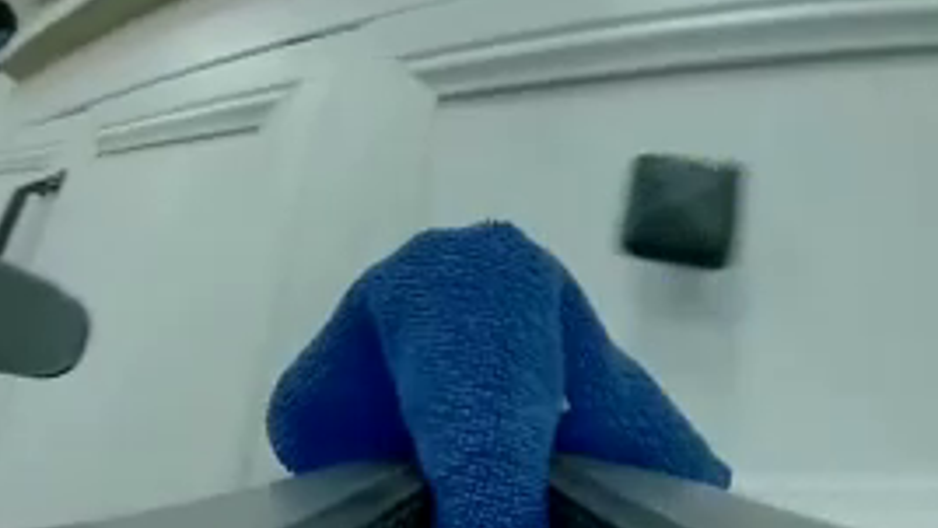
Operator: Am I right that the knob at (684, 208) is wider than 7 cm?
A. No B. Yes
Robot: A
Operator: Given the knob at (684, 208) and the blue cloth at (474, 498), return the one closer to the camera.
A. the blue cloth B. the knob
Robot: A
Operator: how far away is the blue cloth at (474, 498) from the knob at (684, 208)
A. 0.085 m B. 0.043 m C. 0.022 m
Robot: A
